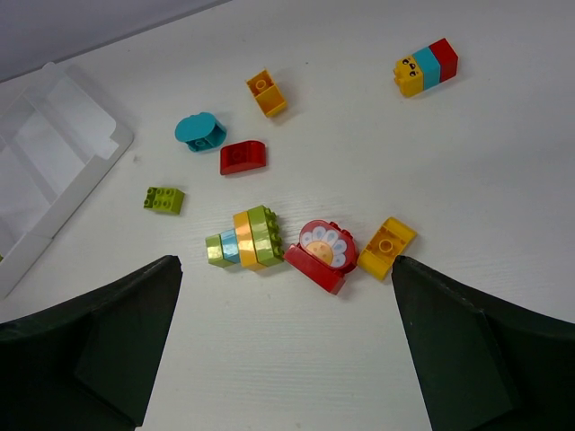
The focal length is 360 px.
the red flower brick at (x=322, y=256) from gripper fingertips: 21.4 cm
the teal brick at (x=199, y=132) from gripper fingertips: 35.8 cm
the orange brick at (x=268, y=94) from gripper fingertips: 33.2 cm
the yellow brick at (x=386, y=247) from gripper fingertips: 23.3 cm
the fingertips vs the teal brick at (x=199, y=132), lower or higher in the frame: lower
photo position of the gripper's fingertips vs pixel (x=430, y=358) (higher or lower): higher
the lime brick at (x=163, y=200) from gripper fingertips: 35.5 cm
